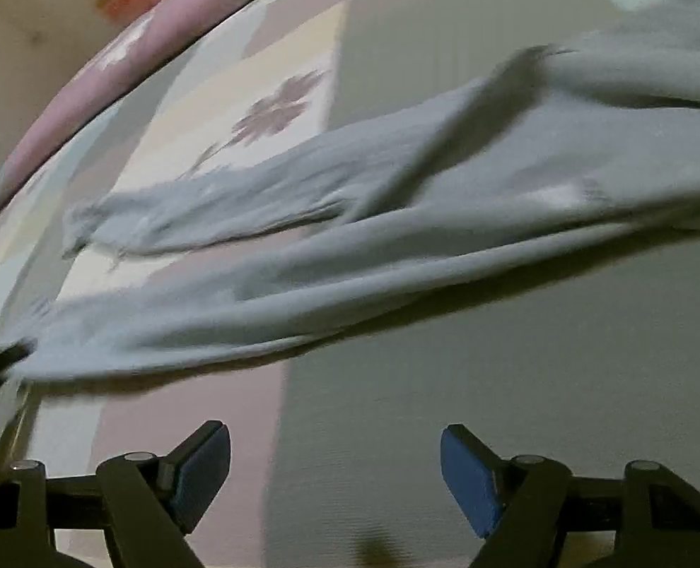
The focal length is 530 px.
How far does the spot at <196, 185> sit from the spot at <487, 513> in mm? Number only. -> 427
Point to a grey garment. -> <426, 222>
